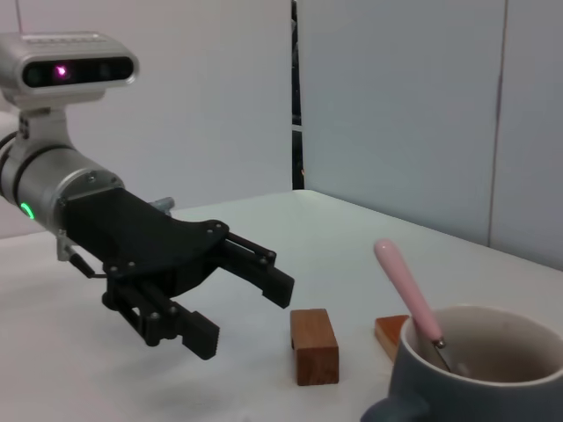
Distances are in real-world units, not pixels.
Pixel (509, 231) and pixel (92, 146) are 54.9 cm apart.
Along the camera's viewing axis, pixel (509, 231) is 61.2 cm out.
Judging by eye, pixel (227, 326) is 45.9 cm from the camera.
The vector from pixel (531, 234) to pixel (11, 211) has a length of 64.4 cm.
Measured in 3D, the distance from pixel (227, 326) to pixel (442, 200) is 35.9 cm.
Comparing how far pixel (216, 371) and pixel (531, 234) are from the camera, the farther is pixel (531, 234).
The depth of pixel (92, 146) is 74.0 cm.
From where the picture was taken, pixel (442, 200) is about 68.8 cm away.
